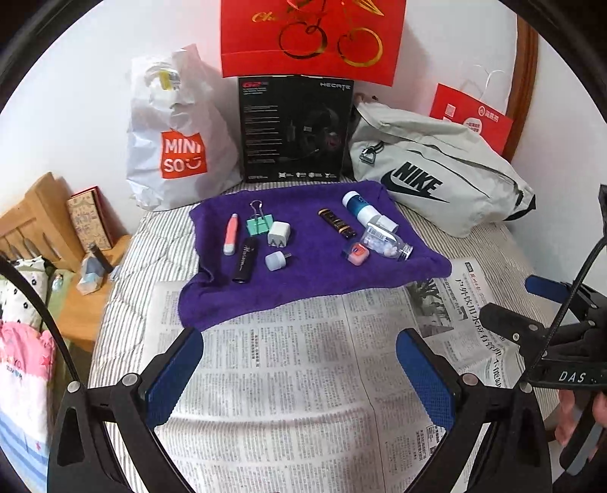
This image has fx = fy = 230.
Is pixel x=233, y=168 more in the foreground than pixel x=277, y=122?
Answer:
No
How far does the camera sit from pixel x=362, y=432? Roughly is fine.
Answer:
Roughly 0.19 m
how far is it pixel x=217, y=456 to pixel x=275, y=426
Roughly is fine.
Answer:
Roughly 0.07 m
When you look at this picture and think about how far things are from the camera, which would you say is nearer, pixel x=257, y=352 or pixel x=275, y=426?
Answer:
Pixel x=275, y=426
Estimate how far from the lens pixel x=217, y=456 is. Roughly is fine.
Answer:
Roughly 0.16 m
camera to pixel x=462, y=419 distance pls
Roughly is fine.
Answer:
Roughly 0.05 m
